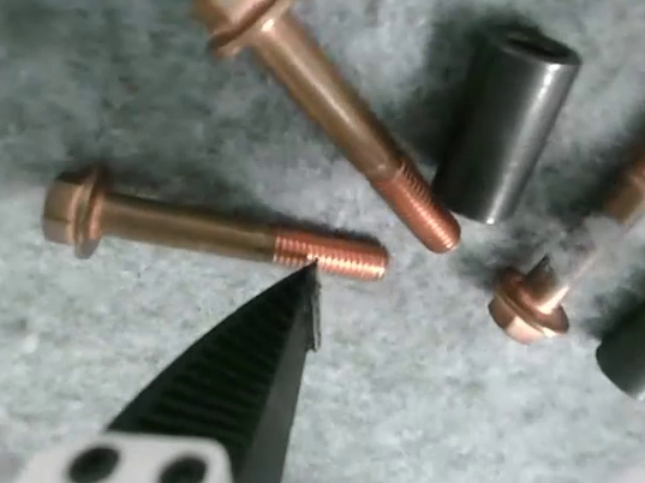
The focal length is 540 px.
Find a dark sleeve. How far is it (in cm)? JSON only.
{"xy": [505, 125], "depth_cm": 9.6}
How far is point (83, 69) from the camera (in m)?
0.107
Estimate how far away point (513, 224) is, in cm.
12.4
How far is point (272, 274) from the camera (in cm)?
13.7
